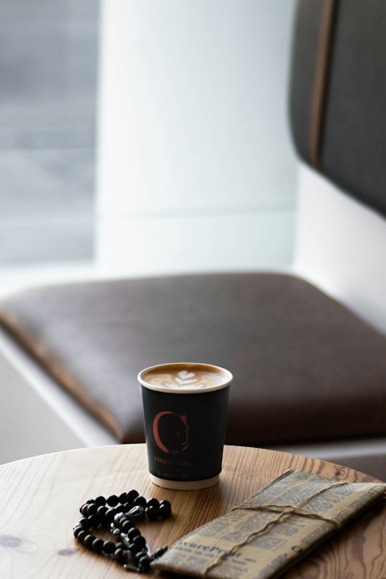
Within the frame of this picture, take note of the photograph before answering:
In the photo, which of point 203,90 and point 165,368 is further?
point 203,90

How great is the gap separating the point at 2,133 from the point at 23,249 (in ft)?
0.77

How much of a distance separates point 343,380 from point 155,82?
1831 millimetres

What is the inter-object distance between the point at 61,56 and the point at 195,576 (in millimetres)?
3300

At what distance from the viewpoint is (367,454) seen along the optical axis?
3.03 metres

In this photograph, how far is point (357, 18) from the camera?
147 inches

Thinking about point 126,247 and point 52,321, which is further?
point 126,247

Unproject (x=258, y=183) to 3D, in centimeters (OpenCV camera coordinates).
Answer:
(13, -21, 521)

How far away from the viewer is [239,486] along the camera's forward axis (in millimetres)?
2155

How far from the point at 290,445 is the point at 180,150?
6.43 ft

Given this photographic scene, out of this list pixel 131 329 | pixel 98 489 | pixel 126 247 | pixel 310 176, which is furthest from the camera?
pixel 126 247

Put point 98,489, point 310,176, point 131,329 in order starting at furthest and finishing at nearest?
1. point 310,176
2. point 131,329
3. point 98,489

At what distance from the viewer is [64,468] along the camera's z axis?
7.25 feet

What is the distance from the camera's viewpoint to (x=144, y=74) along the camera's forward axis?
5.04 m

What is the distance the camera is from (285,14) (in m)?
5.10

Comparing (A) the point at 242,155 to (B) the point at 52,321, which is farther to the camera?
(A) the point at 242,155

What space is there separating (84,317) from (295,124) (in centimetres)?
59

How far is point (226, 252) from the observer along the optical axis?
4.92 metres

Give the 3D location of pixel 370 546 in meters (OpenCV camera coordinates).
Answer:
(0.13, 0.19, 1.96)

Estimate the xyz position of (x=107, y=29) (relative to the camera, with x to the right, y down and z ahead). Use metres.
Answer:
(-0.16, -0.49, 5.03)

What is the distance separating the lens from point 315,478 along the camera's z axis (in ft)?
7.03

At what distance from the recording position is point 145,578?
187 cm

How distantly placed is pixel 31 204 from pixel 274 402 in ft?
6.55
